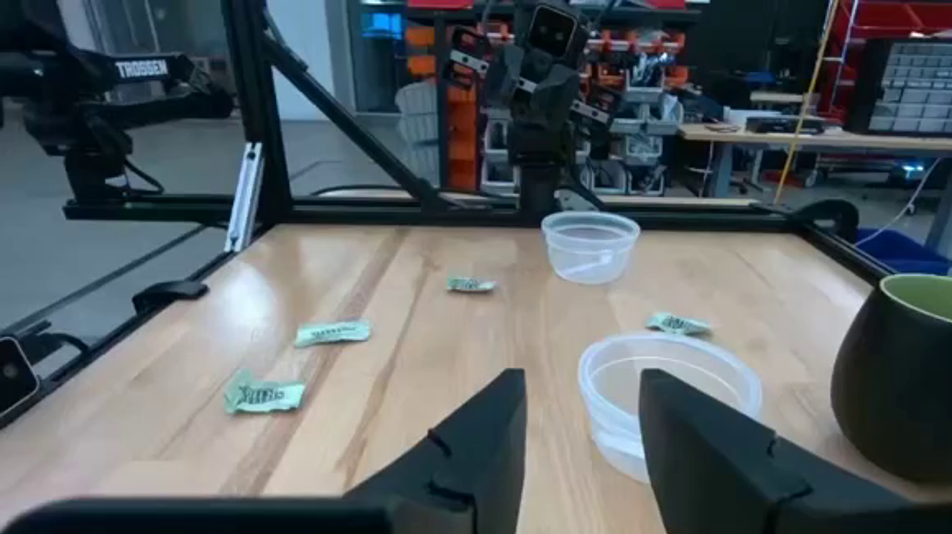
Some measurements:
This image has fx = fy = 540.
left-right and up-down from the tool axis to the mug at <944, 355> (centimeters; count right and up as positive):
+20.2, -6.8
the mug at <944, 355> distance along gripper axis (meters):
0.150
